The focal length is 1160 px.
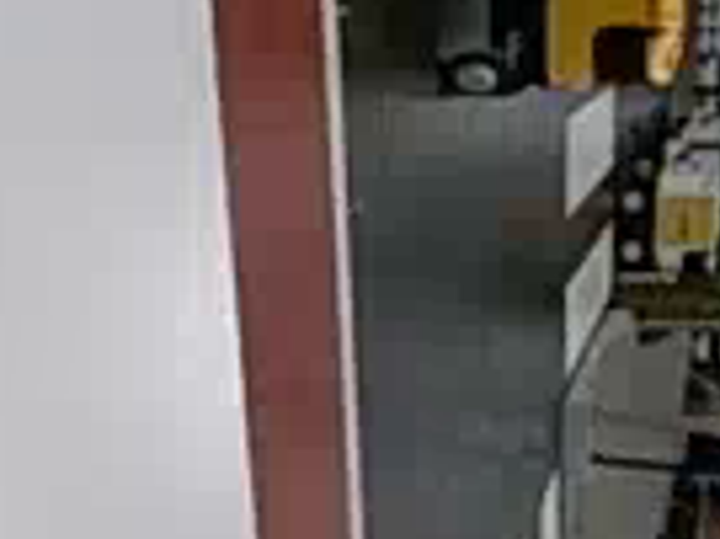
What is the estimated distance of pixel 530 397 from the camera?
606.5 cm

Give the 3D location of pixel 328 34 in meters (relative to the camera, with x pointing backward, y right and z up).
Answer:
(-3.074, -0.094, 0.607)

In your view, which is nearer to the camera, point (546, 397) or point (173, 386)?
point (173, 386)

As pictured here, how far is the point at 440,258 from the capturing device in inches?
168.20

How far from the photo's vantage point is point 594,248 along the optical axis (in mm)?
8068

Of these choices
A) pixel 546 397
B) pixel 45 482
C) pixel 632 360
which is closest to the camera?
pixel 45 482

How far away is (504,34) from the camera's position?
414.7cm

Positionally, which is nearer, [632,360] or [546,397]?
[546,397]

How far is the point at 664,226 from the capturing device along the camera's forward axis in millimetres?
8960

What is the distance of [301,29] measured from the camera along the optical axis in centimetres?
290.7

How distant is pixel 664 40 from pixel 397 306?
1.20 meters

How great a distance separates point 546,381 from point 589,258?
1635 mm

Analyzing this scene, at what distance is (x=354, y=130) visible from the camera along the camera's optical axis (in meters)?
3.32

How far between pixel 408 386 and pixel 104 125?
3.53 m

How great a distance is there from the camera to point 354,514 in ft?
11.19

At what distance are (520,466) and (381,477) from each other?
239.8 centimetres

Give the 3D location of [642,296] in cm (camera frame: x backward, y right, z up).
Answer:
(-891.5, 204.6, -21.5)

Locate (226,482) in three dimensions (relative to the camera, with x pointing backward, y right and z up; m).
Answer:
(-0.539, -0.064, -0.101)

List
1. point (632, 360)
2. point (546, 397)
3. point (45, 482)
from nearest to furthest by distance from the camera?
point (45, 482) → point (546, 397) → point (632, 360)

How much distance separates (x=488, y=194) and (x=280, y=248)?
2.32m

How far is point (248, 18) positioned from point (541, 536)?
4519mm

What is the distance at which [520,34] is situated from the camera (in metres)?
4.13
